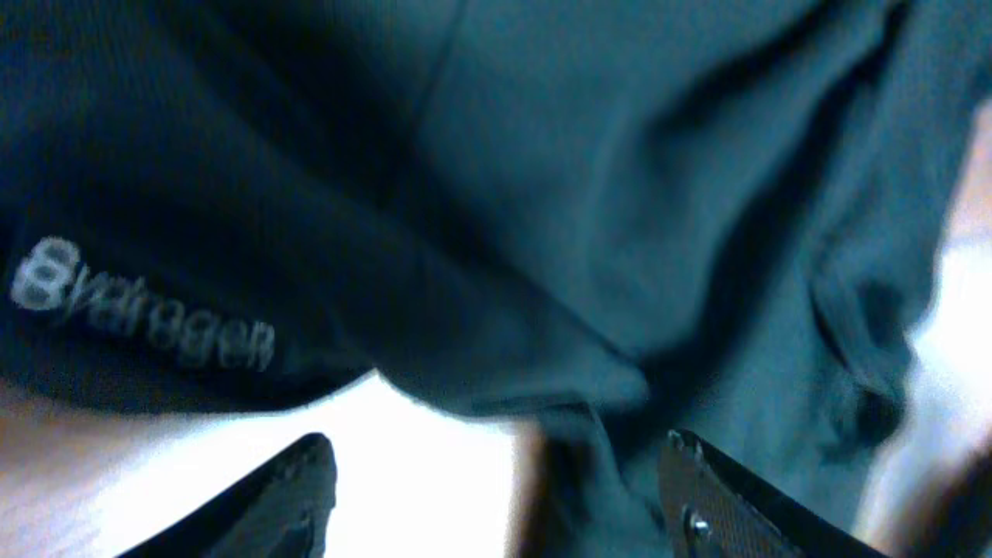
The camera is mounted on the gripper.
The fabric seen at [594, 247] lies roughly 8 cm from the fingertips.
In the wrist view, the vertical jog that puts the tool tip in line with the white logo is 3 cm up.
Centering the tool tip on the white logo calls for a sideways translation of 8 cm left.
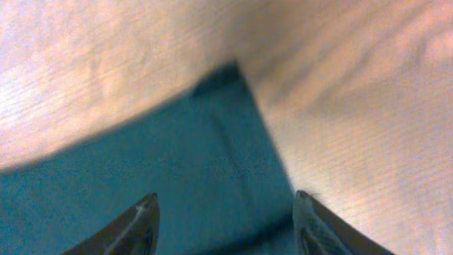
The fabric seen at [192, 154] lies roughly 10 cm from the fingertips.
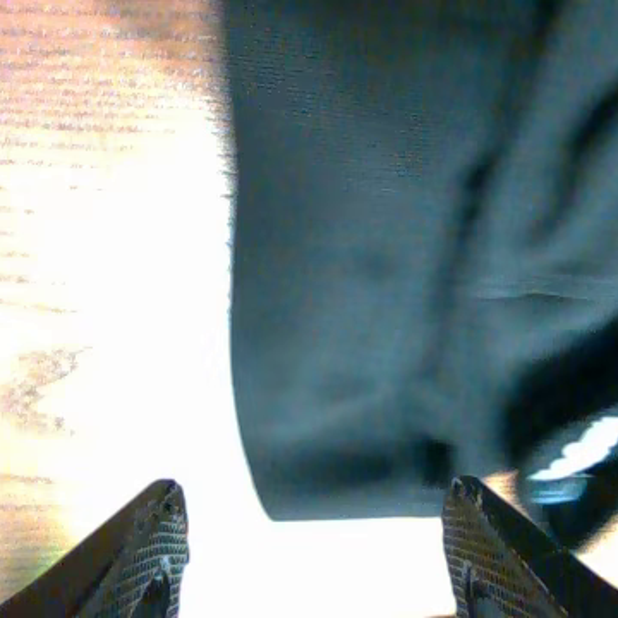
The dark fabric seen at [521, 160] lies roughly 13 cm from the fingertips.
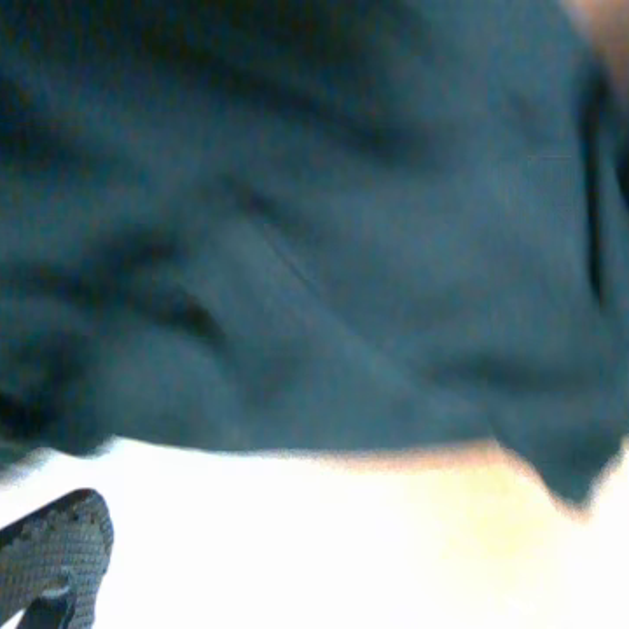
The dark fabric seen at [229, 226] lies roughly 13 cm from the fingertips.
